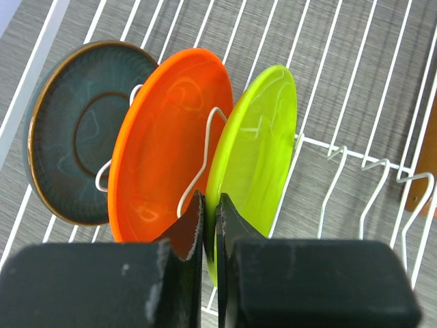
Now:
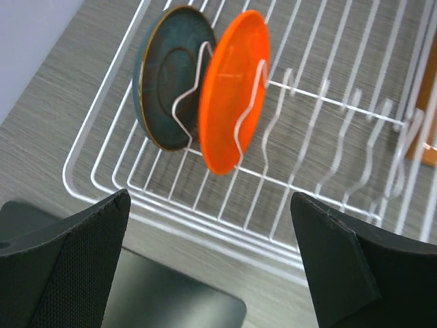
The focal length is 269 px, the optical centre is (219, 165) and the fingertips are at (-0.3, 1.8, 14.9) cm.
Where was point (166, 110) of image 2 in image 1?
[91, 172]
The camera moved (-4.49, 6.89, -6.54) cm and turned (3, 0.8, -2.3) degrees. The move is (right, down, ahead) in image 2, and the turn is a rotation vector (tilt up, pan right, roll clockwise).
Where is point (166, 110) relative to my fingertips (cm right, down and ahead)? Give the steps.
Same point in image 1: (91, 172)
Lens distortion: small
With the camera's turn undone = (91, 172) rotated by (-3, -0.8, 2.3) degrees = (86, 181)
Shift in x = 86 − 166 = -80 px
Pixels from centre = 86 − 219 = -133 px
Depth = (focal length × move right − pixels from centre × move ahead) ÷ shift = (269 × (-4.49) − (-133) × (-6.54)) ÷ (-80) = (-1207.81 − 869.82) ÷ (-80) = -2077.63 ÷ (-80) = 26.0 cm
Right of the camera = (x − centre x) × depth ÷ focal length = (166 − 219) × 26.0 ÷ 269 = -5.1 cm
Down from the camera = (y − centre y) × depth ÷ focal length = (110 − 165) × 26.0 ÷ 269 = -5.3 cm
Offset = (right, down, depth) − fingertips = (-5.1, -5.3, 26.0) − (-0.3, 1.8, 14.9) = (-4.8, -7.1, 11.1) cm
Between the fingers? no
